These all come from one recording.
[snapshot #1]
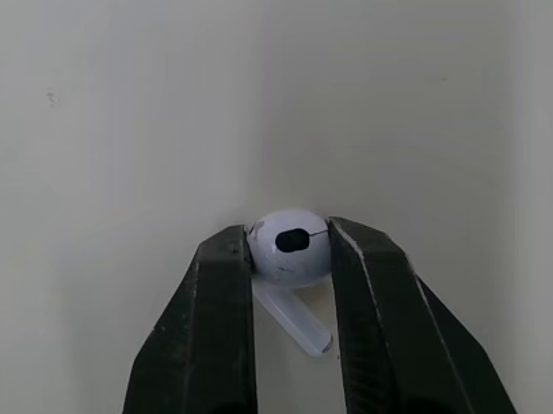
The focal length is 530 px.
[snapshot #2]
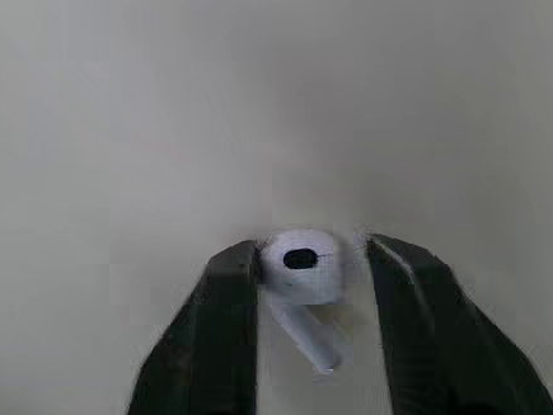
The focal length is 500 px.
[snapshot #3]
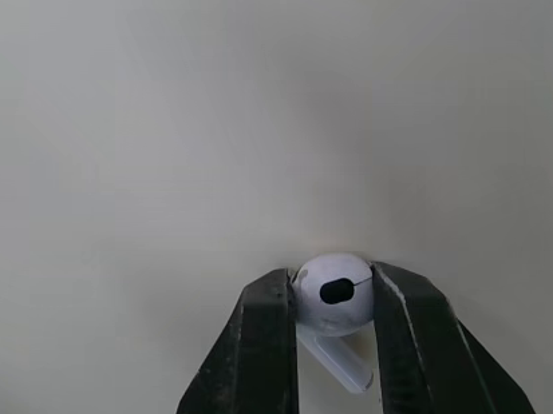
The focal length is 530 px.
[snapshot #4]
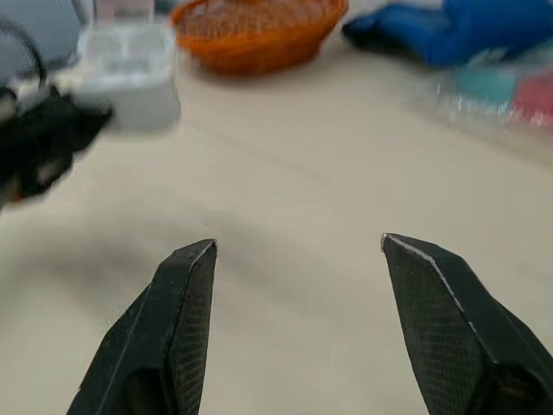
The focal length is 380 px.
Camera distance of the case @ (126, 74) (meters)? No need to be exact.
0.20 meters

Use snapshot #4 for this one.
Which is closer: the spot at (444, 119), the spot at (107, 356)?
the spot at (107, 356)

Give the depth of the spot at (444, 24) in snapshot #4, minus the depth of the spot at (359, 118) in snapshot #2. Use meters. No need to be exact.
0.34 meters

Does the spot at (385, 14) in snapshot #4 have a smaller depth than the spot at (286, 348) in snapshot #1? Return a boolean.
false

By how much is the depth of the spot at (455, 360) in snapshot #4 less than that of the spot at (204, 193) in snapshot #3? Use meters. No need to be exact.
0.04 meters

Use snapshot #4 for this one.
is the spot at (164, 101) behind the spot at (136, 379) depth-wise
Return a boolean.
true

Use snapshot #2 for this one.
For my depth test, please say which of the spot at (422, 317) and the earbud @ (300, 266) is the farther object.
the earbud @ (300, 266)

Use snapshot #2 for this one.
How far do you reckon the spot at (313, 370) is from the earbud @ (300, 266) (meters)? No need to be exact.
0.03 meters

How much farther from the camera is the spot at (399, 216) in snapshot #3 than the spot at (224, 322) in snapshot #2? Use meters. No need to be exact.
0.03 meters

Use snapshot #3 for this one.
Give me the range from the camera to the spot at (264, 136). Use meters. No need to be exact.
0.10 meters

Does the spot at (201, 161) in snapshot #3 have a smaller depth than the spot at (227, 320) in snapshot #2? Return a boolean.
false

